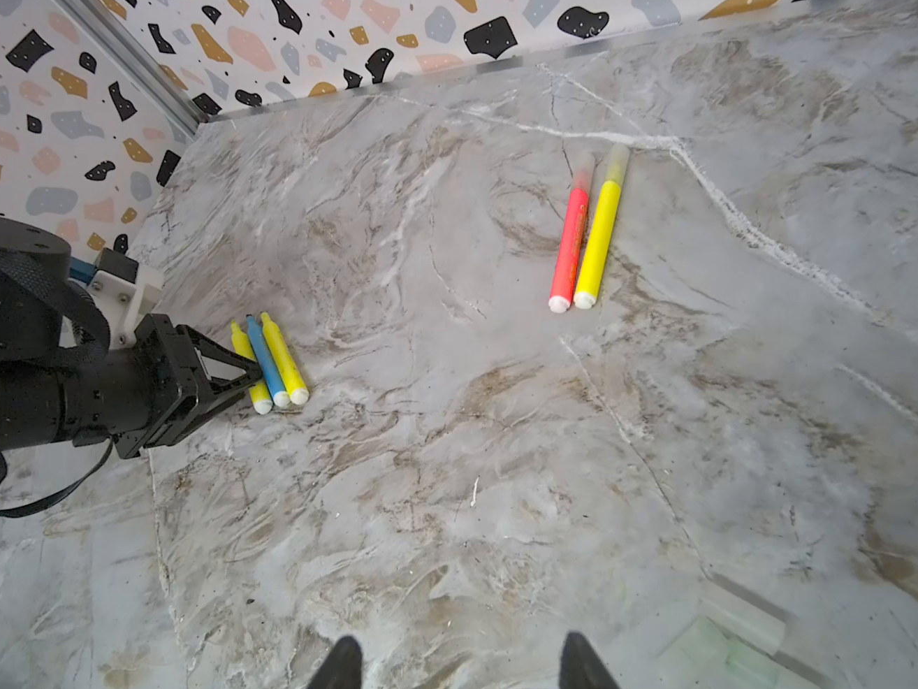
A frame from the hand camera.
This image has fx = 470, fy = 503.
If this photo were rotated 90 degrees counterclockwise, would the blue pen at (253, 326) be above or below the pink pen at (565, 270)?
below

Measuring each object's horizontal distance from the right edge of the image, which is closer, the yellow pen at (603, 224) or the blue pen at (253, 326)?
the yellow pen

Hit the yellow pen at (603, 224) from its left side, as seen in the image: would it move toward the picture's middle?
no

